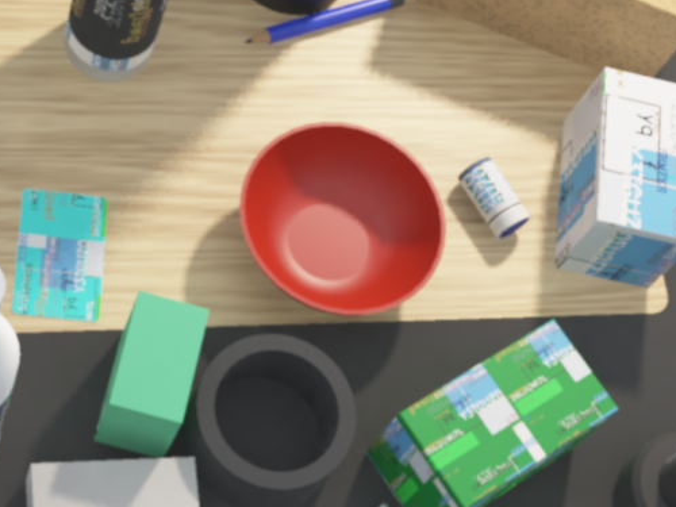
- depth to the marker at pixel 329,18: 1221 millimetres
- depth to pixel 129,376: 1018 millimetres
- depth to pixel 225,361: 1059 millimetres
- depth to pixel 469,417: 1054 millimetres
